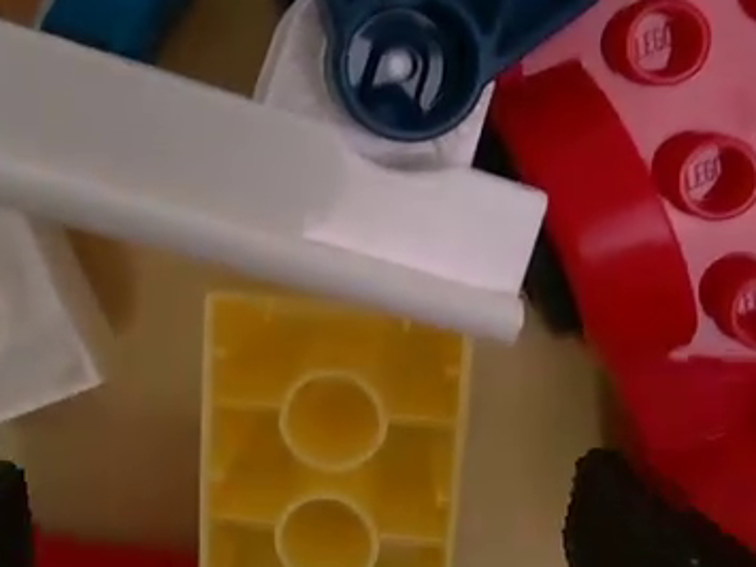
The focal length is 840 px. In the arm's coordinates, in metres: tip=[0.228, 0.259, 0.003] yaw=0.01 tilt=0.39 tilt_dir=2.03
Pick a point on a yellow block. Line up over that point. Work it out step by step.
Yellow block: pixel (331, 480)
Where the gripper would land: (314, 469)
Offset right in the image ≈ 0.002 m
Offset up in the image ≈ -0.002 m
Image right, in the arm's axes = (cos(yaw), sin(yaw)) = (cos(0.01), sin(0.01)) = (1.000, 0.010)
Image up, in the arm's axes = (-sin(yaw), cos(yaw)) = (-0.010, 1.000)
Move = offset right × image right + offset up × image up = 0.002 × (1.000, 0.010) + (-0.002) × (-0.010, 1.000) = (0.002, -0.002) m
Target = tip + move = (0.228, 0.259) + (0.002, -0.002) = (0.230, 0.257) m
Length of the move = √(0.002² + (-0.002)²) = 0.003 m
Lined up before the move (within 0.02 m)? 0.003 < 0.02, so yes
